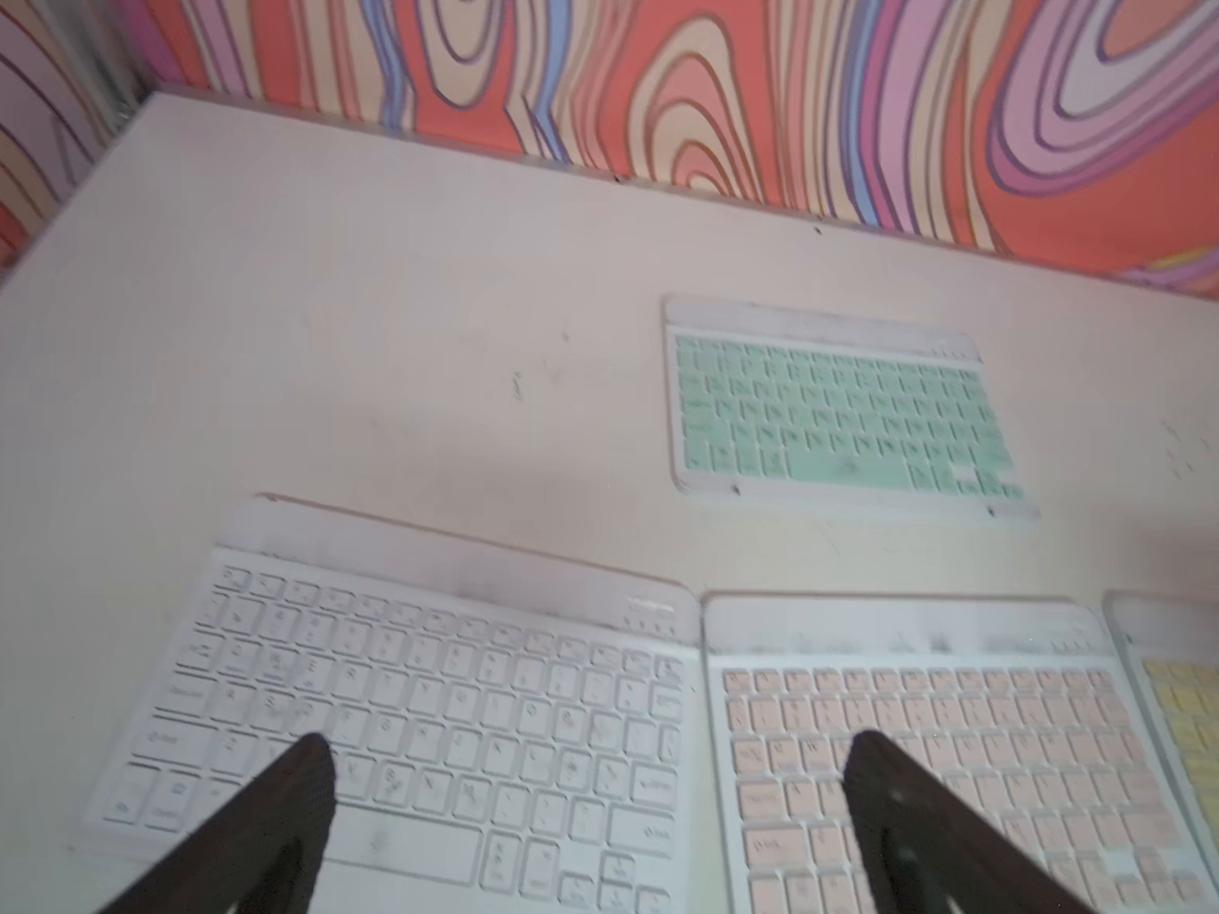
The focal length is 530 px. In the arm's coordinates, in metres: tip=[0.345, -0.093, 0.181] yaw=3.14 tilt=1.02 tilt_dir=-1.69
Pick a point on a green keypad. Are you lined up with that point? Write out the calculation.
Green keypad: pixel (803, 415)
Going straight down, the gripper lands at: (518, 788)
Offset right in the image ~ 0.174 m
Offset up in the image ~ 0.199 m
Image right, in the arm's axes = (cos(yaw), sin(yaw)) = (cos(3.14), sin(3.14)) = (-1.000, 0.002)
Image up, in the arm's axes = (-sin(yaw), cos(yaw)) = (-0.002, -1.000)
Move = offset right * image right + offset up * image up = 0.174 * (-1.000, 0.002) + 0.199 * (-0.002, -1.000) = (-0.174, -0.199) m
Goal = tip + move = (0.345, -0.093) + (-0.174, -0.199) = (0.171, -0.292) m
Length of the move = sqrt((-0.174)**2 + (-0.199)**2) = 0.264 m
Lined up (within 0.02 m)? 0.264 >= 0.02, so no
